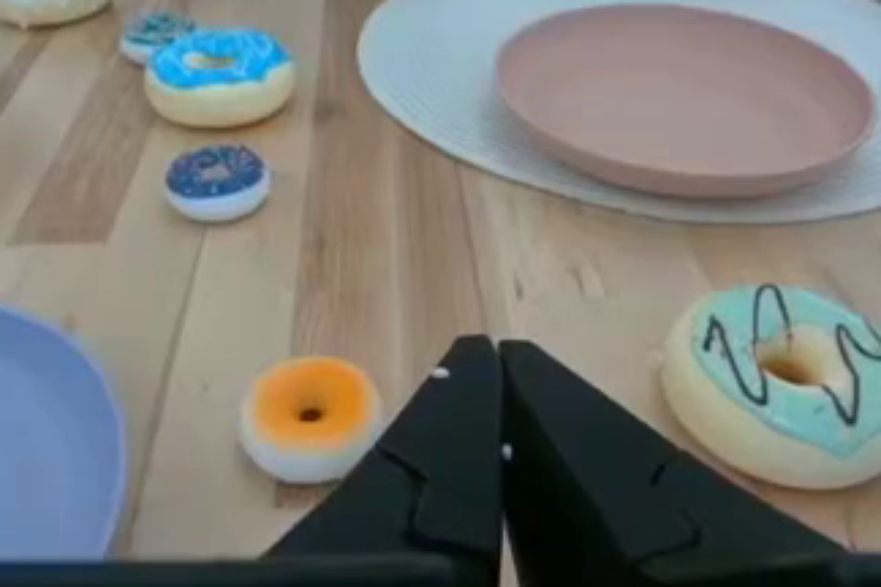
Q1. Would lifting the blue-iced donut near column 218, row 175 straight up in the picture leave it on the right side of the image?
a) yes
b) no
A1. b

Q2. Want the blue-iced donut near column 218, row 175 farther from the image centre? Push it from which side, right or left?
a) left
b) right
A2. b

